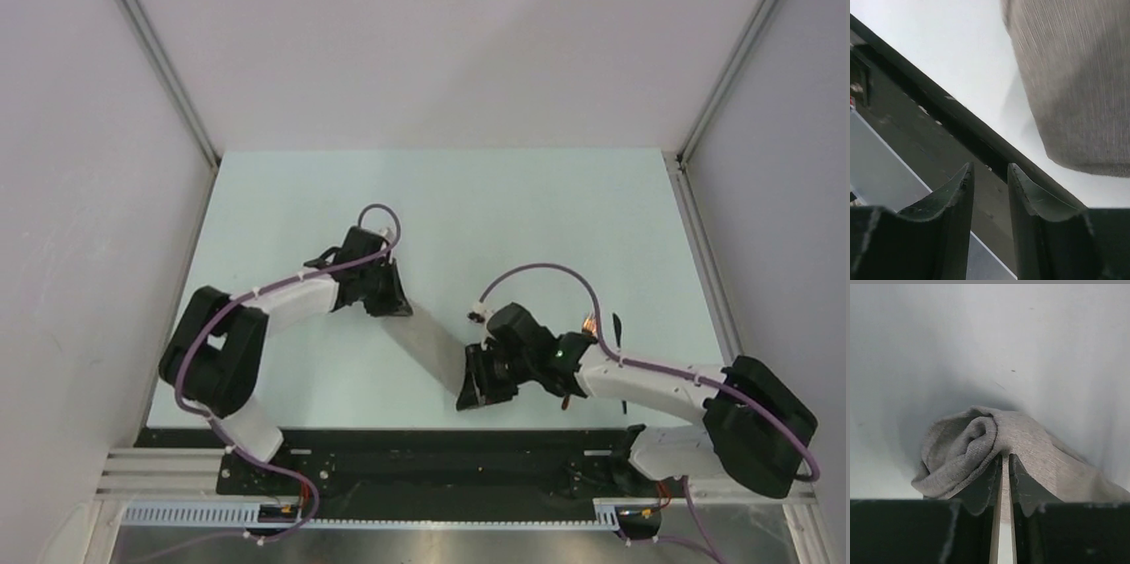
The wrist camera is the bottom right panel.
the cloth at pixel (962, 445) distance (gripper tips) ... 0.028 metres
